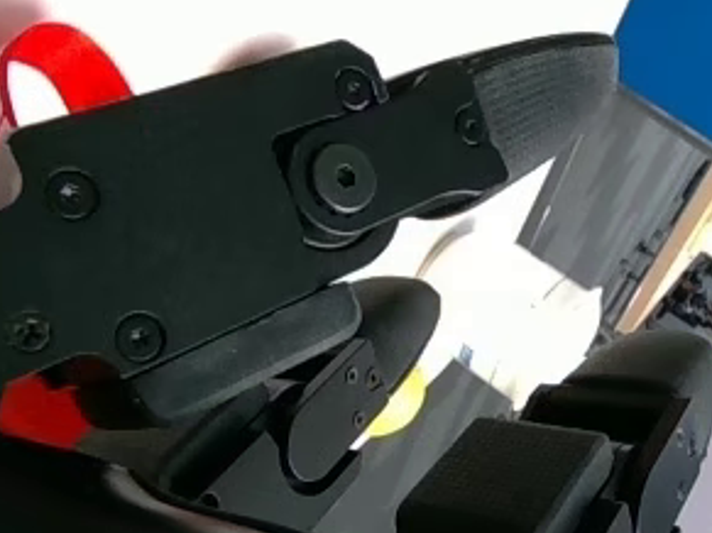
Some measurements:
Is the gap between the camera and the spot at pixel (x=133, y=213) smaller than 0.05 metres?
no
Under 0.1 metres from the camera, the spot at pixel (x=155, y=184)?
yes
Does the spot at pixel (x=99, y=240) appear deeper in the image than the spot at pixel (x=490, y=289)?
no
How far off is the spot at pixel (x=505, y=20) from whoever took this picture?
0.528 metres
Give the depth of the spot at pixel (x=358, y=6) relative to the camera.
0.387 metres
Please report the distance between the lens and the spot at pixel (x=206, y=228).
0.087 metres
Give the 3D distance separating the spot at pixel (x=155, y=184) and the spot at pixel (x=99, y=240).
0.007 metres
